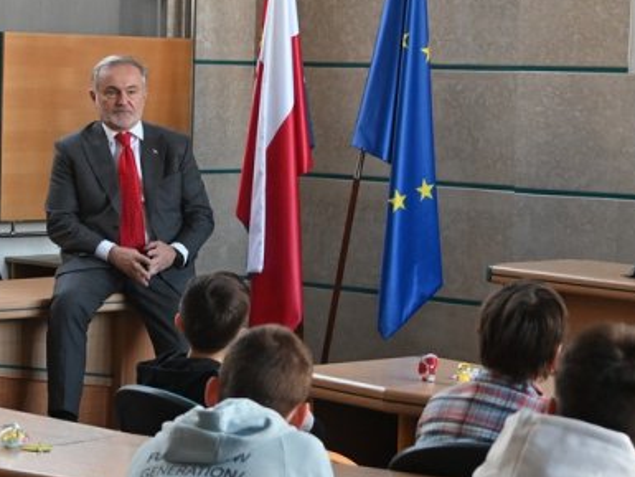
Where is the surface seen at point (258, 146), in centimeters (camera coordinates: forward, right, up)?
(705, -24, 37)

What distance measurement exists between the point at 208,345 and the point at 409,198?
2.98 m

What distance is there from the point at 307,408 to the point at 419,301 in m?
3.94

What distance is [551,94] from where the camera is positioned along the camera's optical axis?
7156 millimetres

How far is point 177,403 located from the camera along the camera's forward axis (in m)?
3.85

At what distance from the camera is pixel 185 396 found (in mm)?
4075

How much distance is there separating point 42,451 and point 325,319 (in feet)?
15.2

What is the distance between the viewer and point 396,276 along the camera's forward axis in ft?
22.9

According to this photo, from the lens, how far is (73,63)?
7.34 m

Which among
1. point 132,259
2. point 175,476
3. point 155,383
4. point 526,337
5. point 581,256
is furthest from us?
point 581,256

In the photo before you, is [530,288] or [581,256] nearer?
[530,288]

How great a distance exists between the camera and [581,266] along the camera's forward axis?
636 cm

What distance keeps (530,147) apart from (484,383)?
3.93 m

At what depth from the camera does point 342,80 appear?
312 inches

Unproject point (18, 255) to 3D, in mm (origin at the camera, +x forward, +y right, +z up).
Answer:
(7455, -1277, -71)

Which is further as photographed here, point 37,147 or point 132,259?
point 37,147

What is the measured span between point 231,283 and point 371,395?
0.55m

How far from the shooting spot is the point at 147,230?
20.4 feet

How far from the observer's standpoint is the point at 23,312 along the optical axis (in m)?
5.91

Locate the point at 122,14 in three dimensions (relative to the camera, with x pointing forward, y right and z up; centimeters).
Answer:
(783, -87, 101)

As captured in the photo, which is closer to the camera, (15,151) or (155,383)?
(155,383)

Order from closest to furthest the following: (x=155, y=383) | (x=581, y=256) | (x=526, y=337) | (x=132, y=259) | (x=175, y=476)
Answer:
(x=175, y=476) < (x=526, y=337) < (x=155, y=383) < (x=132, y=259) < (x=581, y=256)

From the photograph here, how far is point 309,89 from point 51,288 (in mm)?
2242
